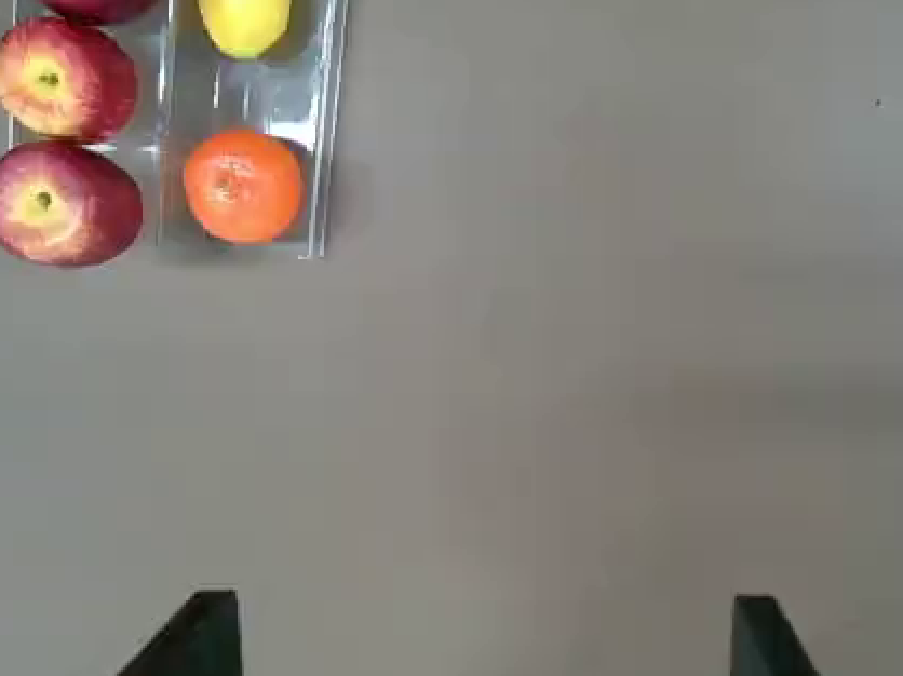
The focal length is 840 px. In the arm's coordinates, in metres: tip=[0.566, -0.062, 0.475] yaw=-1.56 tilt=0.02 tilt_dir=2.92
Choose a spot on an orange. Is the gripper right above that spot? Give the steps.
Orange: pixel (245, 188)
Spot straight below the gripper: (538, 307)
Error right in the image ≈ -0.184 m
Error up in the image ≈ 0.088 m
Image right, in the arm's axes = (cos(yaw), sin(yaw)) = (cos(-1.56), sin(-1.56)) = (0.011, -1.000)
Image up, in the arm's axes = (-sin(yaw), cos(yaw)) = (1.000, 0.011)
Move = error right * image right + error up * image up = -0.184 * (0.011, -1.000) + 0.088 * (1.000, 0.011) = (0.086, 0.185) m
New position = tip + move = (0.566, -0.062) + (0.086, 0.185) = (0.652, 0.123) m
Distance to move = sqrt(0.086^2 + 0.185^2) = 0.204 m
Lined up (within 0.02 m)? 0.204 >= 0.02, so no
